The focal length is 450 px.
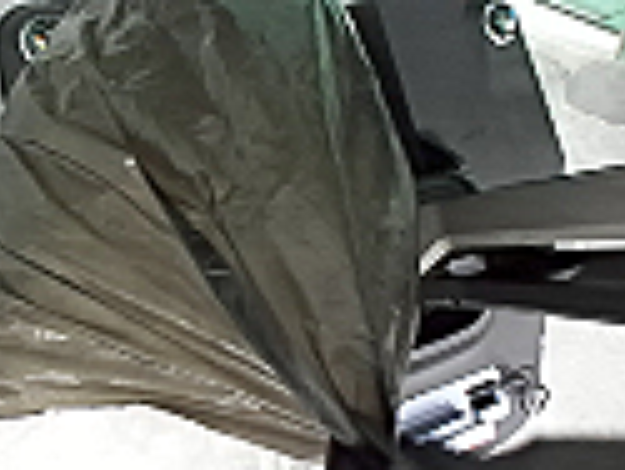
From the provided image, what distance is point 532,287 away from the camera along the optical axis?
26.4 centimetres

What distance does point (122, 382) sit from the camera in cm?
15.3

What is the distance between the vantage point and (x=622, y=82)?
1.28 m

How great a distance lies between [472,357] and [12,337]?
478mm

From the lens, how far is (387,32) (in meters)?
0.56

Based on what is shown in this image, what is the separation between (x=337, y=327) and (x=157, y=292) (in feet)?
0.19

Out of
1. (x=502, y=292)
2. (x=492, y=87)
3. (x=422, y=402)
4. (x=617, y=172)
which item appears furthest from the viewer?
(x=492, y=87)

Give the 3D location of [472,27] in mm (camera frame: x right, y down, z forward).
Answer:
(210, -275, 616)

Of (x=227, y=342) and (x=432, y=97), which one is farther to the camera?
(x=432, y=97)

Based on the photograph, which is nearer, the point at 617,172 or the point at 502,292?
the point at 617,172

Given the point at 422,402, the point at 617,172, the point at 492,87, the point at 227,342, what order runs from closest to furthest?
1. the point at 227,342
2. the point at 617,172
3. the point at 422,402
4. the point at 492,87

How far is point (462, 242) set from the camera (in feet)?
0.78

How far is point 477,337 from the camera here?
516 mm

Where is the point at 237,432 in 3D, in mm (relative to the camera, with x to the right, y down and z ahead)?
(-26, 69, 156)

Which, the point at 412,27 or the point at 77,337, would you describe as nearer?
the point at 77,337

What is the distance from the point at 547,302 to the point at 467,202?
70 millimetres

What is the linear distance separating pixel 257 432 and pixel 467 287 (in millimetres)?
194

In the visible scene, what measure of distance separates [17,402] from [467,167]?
1.712ft

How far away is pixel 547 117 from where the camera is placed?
2.104ft

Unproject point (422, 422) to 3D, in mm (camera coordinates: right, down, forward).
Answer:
(109, 188, 462)

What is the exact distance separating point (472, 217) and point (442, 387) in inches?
11.52

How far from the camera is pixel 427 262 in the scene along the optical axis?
0.32 meters

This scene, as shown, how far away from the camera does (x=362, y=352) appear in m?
0.13
